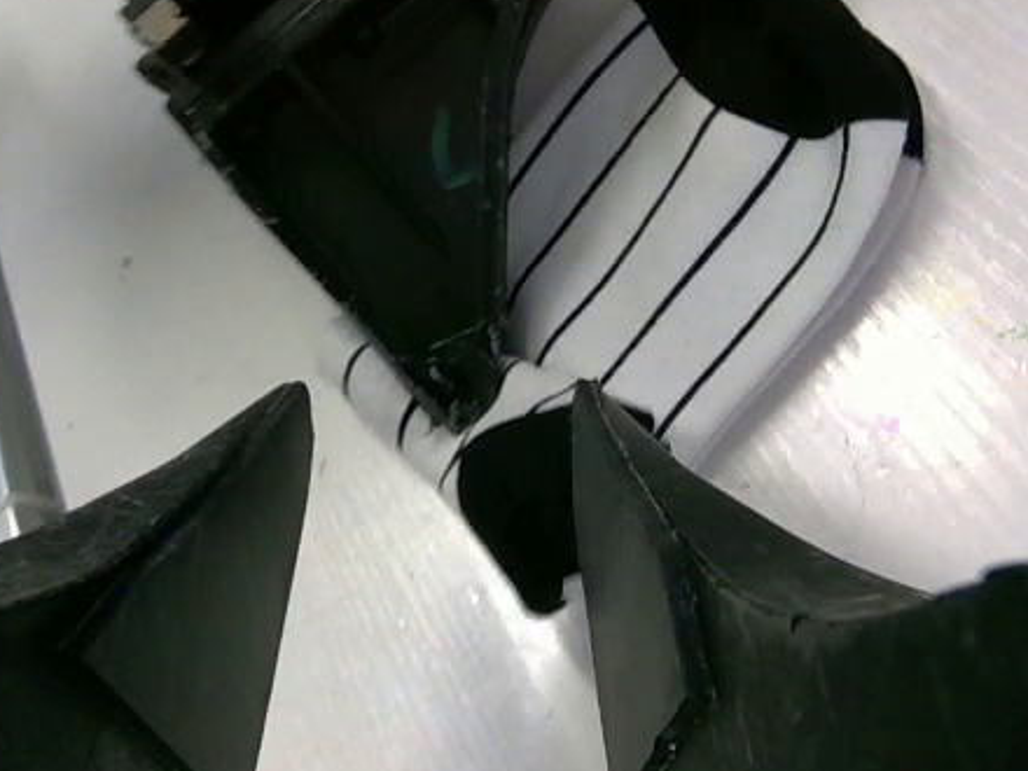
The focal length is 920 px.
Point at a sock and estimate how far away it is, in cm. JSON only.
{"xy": [732, 209], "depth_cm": 18.5}
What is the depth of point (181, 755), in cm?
8.6
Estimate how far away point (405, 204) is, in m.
0.187
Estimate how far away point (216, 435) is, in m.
0.121
